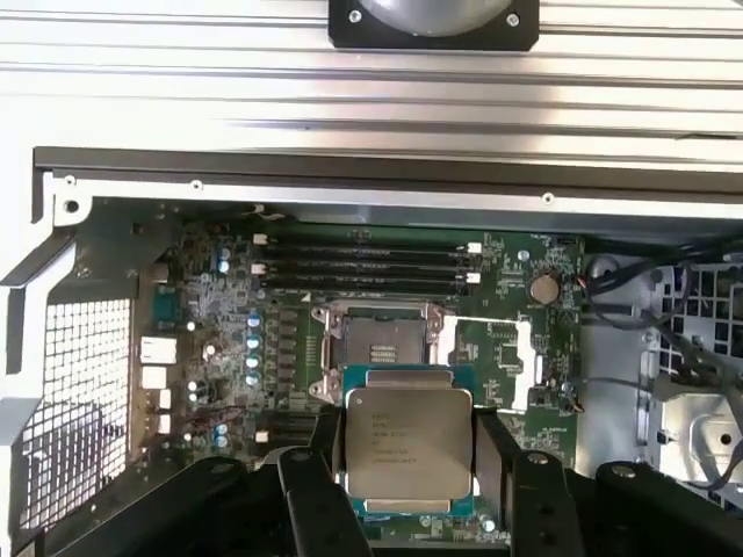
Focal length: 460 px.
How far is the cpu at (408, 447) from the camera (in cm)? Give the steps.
True size ~ 5.0 cm
Opposite edges: (408, 367), (408, 514)
Size in pixels = 514 - 367 = 147 px
Depth = focal length * true size / size in pixels = 460 * 5.0 / 147 = 15.6 cm
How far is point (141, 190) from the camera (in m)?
0.180
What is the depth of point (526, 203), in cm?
18.2
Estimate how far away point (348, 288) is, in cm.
33.0
